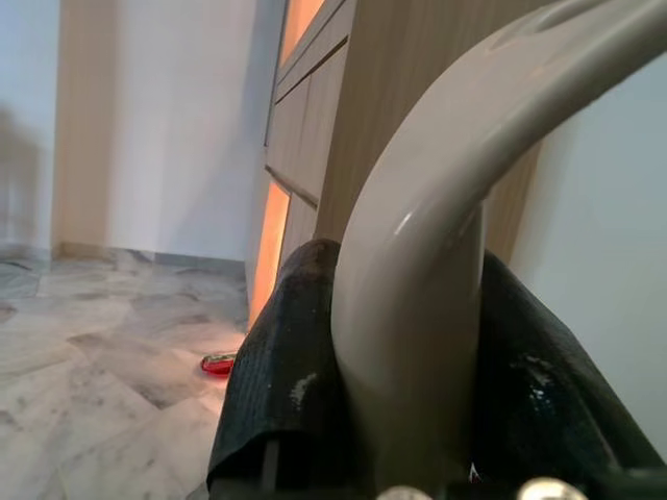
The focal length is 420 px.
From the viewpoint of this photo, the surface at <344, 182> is 0.776 meters away.
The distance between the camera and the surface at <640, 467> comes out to 0.069 meters.
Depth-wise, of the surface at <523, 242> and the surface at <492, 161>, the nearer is the surface at <492, 161>.
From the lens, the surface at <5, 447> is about 1.015 meters away.
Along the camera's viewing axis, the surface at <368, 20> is 0.726 meters out.
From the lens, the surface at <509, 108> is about 0.078 meters away.
